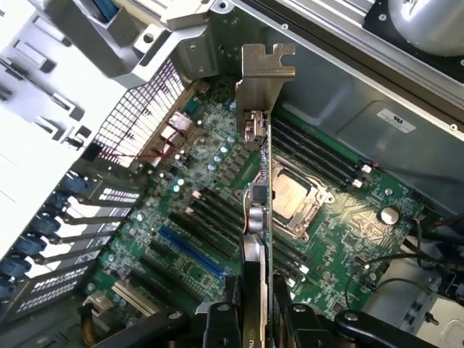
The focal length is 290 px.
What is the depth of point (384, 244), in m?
0.33
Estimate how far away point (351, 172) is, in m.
0.34
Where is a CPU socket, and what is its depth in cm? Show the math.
Position in the image: (301, 193)
Edges: (275, 224), (307, 175)
Apparent size = √((307 − 275)² + (224 − 175)²) = 59 px
Physical size ≈ 7.0 cm
Depth = focal length × physical size ÷ apparent size = 290 × 7.0 ÷ 59 = 34.4 cm
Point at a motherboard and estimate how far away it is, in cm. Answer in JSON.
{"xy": [344, 214], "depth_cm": 33.6}
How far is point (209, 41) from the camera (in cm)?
24.9
